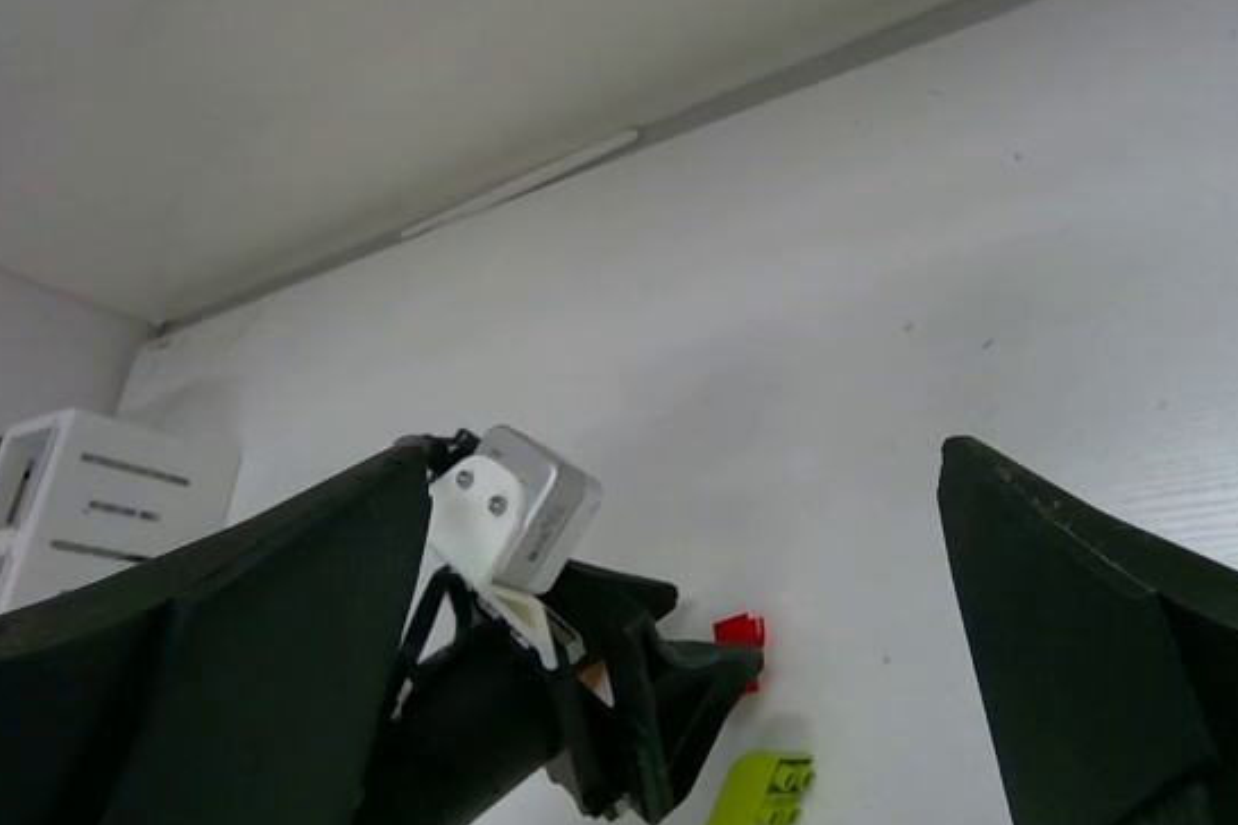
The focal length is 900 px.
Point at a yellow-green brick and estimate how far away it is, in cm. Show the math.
Position in the image: (762, 792)
Edges: (721, 793), (795, 822)
Apparent size = sqrt((795 - 721)**2 + (822 - 793)**2) = 79 px
Real size ~ 3.3 cm
Depth = focal length * real size / apparent size = 900 * 3.3 / 79 = 37.6 cm
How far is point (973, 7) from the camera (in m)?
0.485
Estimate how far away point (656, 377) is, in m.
0.511
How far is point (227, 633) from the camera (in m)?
0.088
